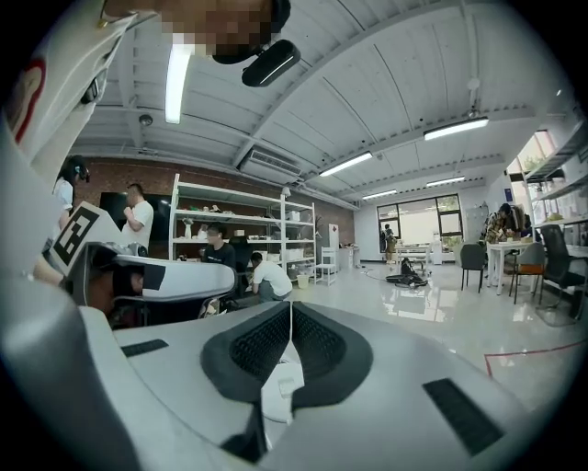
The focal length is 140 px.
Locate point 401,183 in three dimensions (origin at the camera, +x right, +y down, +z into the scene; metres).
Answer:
(3.460, -1.541, 3.645)

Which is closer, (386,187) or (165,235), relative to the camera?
(165,235)

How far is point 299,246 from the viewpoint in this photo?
3.743 metres

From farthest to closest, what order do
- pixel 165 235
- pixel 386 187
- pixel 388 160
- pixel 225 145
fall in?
pixel 386 187
pixel 388 160
pixel 225 145
pixel 165 235

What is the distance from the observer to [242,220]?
257.5cm

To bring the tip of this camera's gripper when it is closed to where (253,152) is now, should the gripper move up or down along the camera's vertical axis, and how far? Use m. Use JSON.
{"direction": "up", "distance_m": 1.571}

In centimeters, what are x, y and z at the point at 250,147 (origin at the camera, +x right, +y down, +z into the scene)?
(-77.5, -156.1, 229.7)

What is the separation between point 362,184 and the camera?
446.0cm

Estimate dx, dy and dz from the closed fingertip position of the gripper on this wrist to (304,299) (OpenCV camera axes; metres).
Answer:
(0.224, 1.137, 2.205)

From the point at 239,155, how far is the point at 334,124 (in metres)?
1.892

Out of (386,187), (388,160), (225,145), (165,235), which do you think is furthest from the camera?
(386,187)

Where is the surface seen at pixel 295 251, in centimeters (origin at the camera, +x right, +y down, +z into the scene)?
(6.9, 43.3, 304.6)

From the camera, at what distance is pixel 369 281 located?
303.3 centimetres

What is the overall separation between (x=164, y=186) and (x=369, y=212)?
6.622 m

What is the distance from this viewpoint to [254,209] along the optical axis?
319.2 centimetres

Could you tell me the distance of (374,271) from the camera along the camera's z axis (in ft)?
12.642

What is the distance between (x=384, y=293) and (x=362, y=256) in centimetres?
389.0

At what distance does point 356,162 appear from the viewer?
2.486 m

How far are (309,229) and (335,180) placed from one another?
1.856 m

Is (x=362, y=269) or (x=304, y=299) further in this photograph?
(x=362, y=269)

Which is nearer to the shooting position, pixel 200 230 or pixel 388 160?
pixel 200 230

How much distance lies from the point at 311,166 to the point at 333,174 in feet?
3.379

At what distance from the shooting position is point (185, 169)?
224.3 cm

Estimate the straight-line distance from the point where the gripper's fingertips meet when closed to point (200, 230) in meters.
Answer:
2.400

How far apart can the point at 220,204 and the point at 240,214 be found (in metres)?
0.467

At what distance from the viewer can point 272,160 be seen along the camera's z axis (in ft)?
8.939

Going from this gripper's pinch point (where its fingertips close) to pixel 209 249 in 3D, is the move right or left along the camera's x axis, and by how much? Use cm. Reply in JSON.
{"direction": "left", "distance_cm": 98.4}
